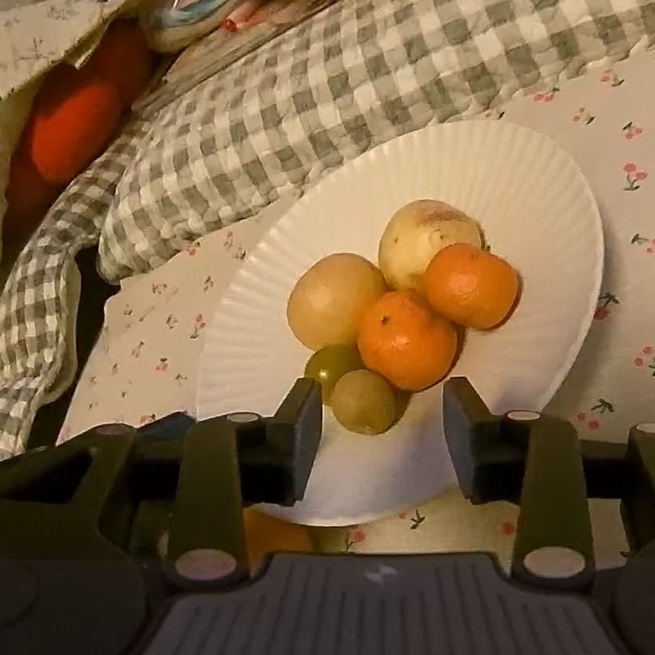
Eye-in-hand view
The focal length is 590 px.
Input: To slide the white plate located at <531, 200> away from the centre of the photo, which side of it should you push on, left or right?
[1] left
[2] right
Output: [1]
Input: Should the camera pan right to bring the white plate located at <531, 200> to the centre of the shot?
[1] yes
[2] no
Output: [1]
